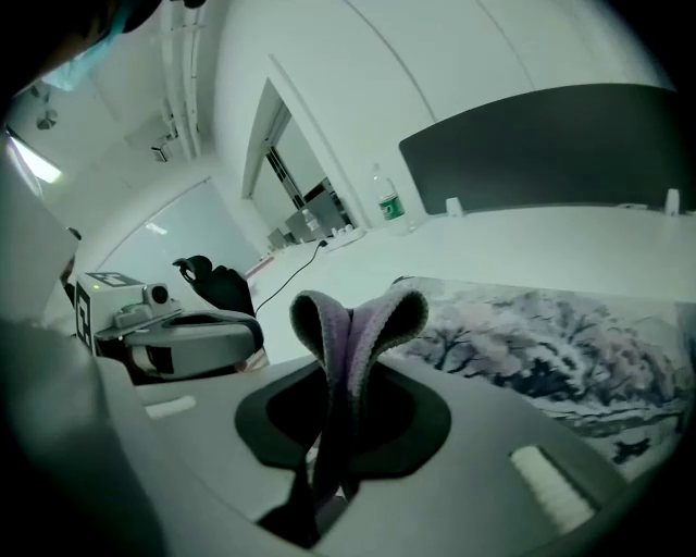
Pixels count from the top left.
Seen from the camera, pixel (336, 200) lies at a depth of 31.3 inches.
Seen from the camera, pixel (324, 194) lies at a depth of 29.8 inches.
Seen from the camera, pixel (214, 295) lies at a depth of 27.4 inches.
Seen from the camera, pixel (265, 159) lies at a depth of 52.9 inches.
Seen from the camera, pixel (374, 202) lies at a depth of 28.7 inches.
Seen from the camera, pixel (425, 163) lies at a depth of 14.6 inches.
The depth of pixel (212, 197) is 77.9 inches.
